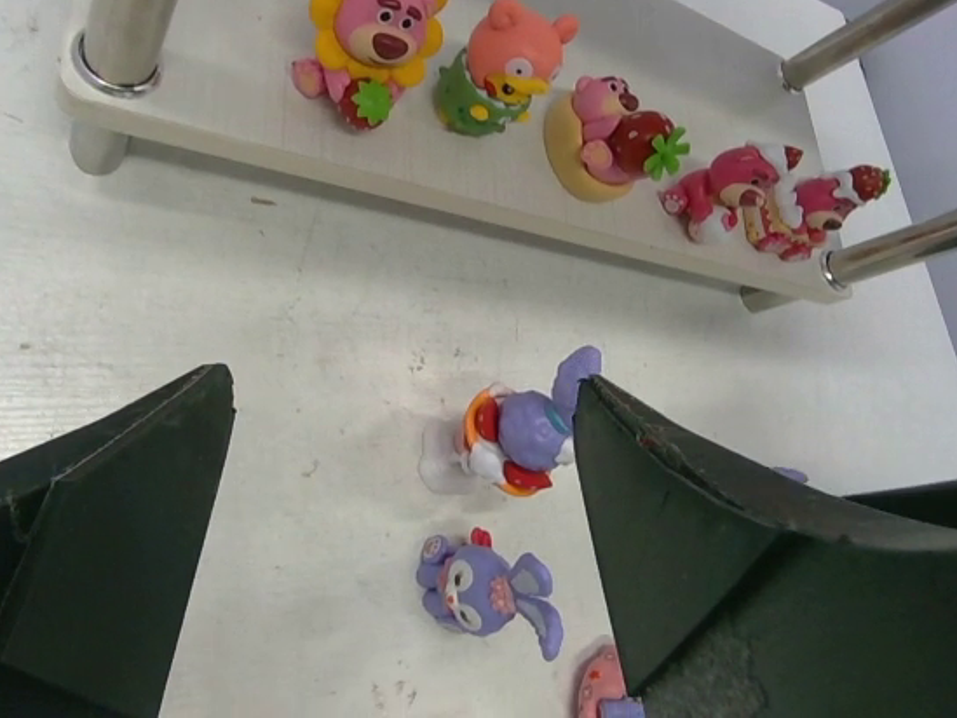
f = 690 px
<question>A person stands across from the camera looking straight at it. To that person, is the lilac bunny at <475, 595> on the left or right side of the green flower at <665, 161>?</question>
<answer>right</answer>
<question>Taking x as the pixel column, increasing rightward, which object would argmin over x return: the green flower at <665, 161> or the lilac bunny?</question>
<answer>the lilac bunny</answer>
